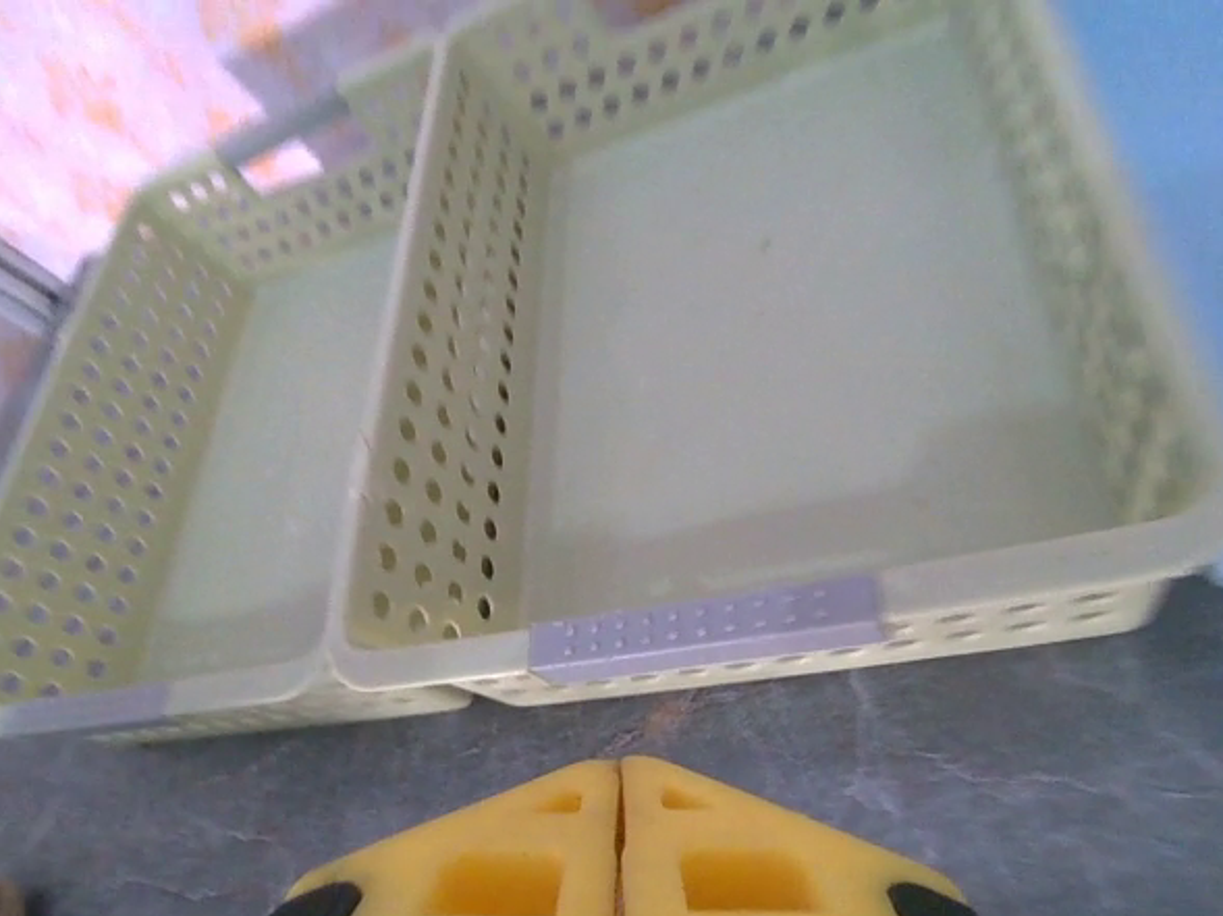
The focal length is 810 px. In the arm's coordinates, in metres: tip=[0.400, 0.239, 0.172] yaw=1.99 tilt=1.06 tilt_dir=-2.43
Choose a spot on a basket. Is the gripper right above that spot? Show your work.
Basket: at (150, 566)
Spot straight below the gripper: (887, 891)
Gap right in the image ≈ -0.319 m
Gap up in the image ≈ 0.149 m
Image right, in the arm's axes = (cos(yaw), sin(yaw)) = (cos(1.99), sin(1.99)) = (-0.407, 0.913)
Image up, in the arm's axes = (-sin(yaw), cos(yaw)) = (-0.913, -0.407)
Move = gap right · image right + gap up · image up = -0.319 · (-0.407, 0.913) + 0.149 · (-0.913, -0.407) = (-0.006, -0.352) m
Goal = tip + move = (0.400, 0.239) + (-0.006, -0.352) = (0.394, -0.113) m
Distance to move = √((-0.006)² + (-0.352)²) = 0.352 m
Lined up (within 0.02 m)? 0.352 ≥ 0.02, so no
